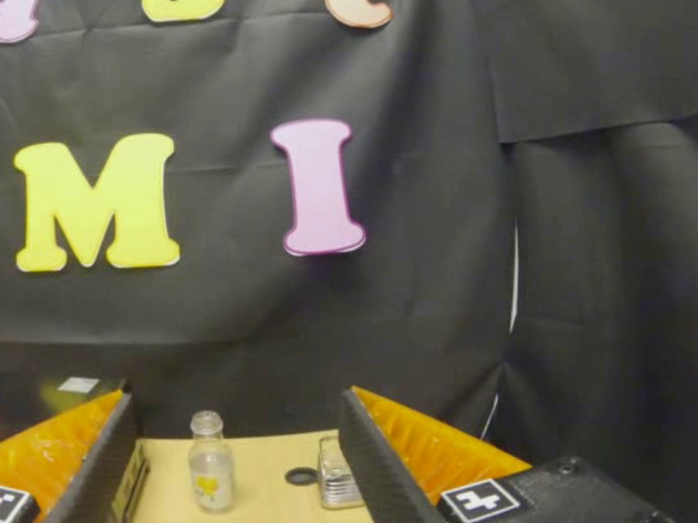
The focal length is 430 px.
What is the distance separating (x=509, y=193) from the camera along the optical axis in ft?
3.040

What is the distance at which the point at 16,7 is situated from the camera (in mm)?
547

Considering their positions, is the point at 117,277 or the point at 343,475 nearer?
the point at 343,475

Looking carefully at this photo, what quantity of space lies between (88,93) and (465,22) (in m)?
0.945

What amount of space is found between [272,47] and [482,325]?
834 millimetres

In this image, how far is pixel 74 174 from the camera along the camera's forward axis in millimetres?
669

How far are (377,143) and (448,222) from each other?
24.5 centimetres

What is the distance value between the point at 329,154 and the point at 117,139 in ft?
1.410

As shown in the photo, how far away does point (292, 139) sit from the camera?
0.788m

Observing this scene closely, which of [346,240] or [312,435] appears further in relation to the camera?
[346,240]

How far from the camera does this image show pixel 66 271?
67.9cm

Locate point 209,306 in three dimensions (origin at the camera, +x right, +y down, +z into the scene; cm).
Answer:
(-26.6, 10.1, 76.4)

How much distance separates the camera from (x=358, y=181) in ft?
2.713

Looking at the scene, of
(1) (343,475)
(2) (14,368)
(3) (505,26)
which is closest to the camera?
(1) (343,475)

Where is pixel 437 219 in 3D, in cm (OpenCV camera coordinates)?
(19.5, -9.9, 88.6)

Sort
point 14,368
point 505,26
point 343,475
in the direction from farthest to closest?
point 505,26 > point 14,368 > point 343,475

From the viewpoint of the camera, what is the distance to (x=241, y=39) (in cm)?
74.9

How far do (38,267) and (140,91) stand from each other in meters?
0.468

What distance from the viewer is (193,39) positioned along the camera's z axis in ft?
2.336

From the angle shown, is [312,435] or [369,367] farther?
[369,367]

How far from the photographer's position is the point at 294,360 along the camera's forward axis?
82.0 cm

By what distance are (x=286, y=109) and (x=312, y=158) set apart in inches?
5.10

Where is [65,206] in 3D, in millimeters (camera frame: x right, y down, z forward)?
(-549, -121, 669)
